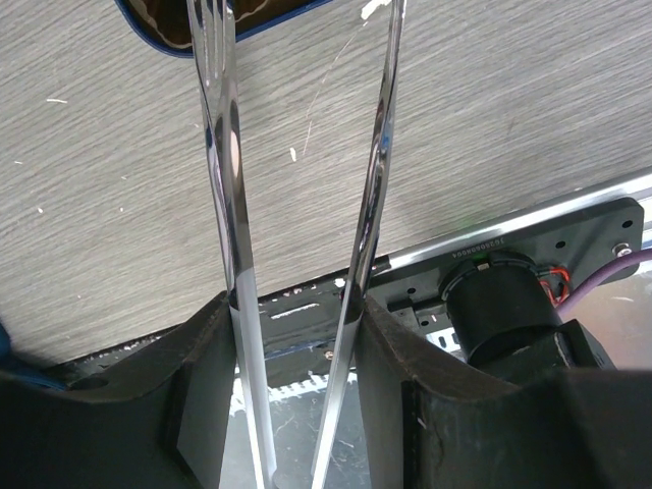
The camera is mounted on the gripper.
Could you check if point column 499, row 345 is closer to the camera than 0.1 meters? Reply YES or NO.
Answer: NO
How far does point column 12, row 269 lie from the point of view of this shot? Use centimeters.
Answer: 28.8 centimeters or so.
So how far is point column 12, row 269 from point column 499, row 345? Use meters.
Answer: Close to 0.319 meters.
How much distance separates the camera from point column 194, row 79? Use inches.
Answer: Looks like 8.5 inches.
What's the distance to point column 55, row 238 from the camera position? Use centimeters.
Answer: About 27.4 centimeters from the camera.
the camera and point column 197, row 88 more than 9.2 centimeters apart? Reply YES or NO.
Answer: YES
